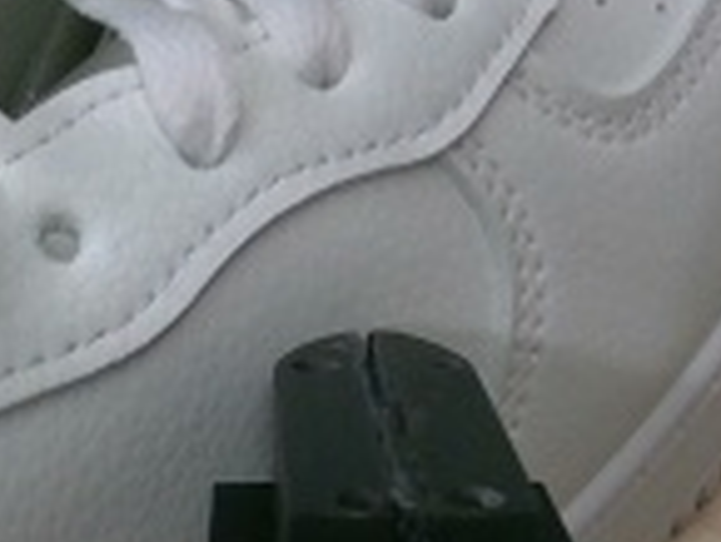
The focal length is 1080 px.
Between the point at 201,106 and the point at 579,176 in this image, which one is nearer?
the point at 201,106

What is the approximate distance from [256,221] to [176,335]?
0.012m

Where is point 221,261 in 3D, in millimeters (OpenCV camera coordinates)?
(-12, -1, 93)

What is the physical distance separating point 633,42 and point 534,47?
1.5 centimetres

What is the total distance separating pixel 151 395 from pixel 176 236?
0.045 feet

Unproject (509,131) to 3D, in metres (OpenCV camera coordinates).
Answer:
(0.015, -0.014, 0.114)

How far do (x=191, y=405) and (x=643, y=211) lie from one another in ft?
0.199

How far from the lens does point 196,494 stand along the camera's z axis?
9.3cm

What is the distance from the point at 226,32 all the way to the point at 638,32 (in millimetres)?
52

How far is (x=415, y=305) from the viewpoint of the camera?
10.8cm

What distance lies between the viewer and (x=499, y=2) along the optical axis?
0.120 m

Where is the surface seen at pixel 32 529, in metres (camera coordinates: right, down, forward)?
(-0.027, 0.021, 0.084)

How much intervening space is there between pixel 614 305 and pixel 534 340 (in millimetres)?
13

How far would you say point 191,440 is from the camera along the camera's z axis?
3.63 inches

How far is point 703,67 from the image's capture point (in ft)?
0.437

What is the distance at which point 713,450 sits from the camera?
14.4 centimetres

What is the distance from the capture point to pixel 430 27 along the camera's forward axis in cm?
11.3

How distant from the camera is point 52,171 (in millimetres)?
89

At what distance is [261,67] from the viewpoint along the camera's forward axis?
101 millimetres

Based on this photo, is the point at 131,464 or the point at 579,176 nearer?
the point at 131,464
